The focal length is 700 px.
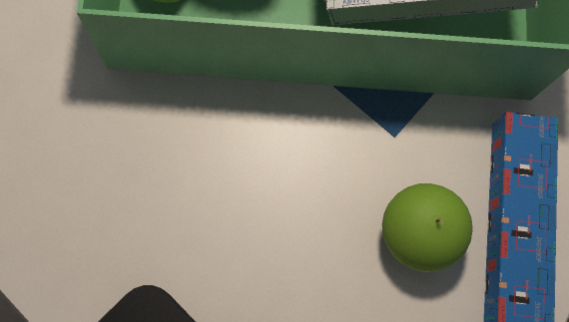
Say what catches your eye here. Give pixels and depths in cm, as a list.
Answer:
- box (521, 234): 60.1 cm

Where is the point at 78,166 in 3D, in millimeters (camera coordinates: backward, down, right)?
(-637, 5, -188)

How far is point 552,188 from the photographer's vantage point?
611 millimetres

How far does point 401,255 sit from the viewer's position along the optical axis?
0.585m

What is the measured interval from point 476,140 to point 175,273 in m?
0.302

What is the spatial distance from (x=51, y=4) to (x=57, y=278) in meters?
0.263

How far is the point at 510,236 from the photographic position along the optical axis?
1.968ft

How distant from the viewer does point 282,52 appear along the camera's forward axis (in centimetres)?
59.3

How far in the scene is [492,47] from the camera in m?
0.557

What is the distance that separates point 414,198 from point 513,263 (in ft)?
0.333

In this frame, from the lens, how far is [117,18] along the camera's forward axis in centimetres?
54.7

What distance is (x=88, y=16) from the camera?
0.546 m

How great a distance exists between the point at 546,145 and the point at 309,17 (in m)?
0.245

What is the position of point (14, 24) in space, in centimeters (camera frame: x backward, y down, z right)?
(-66.7, -13.1, -25.9)

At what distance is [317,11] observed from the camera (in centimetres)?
67.8
